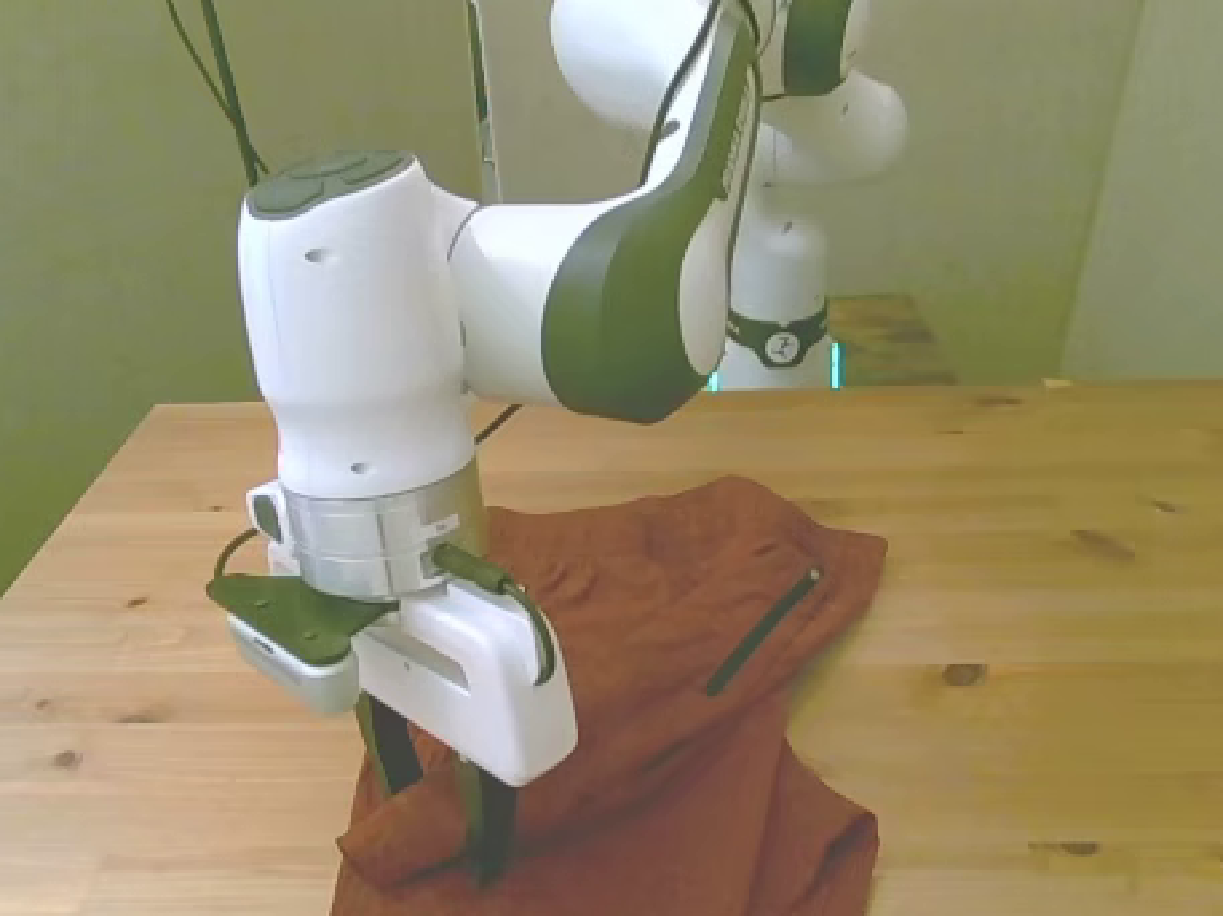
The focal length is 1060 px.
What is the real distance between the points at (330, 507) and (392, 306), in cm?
8.9
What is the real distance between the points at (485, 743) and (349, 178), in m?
0.24
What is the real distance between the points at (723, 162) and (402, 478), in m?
0.22
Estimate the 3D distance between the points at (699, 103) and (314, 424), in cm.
24.3
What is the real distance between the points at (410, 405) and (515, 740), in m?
0.14
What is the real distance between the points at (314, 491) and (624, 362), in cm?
14.0
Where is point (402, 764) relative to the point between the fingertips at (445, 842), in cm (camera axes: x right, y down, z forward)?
-2.5, -3.8, 1.2
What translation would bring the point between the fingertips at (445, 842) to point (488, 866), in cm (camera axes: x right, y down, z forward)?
2.7, -0.2, -3.8
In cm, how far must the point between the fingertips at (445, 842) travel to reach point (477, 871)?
4.9
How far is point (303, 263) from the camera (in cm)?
40.1
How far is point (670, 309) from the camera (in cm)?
44.4
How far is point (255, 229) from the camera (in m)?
0.41
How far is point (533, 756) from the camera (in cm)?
44.4
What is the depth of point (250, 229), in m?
0.41
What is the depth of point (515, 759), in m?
0.44
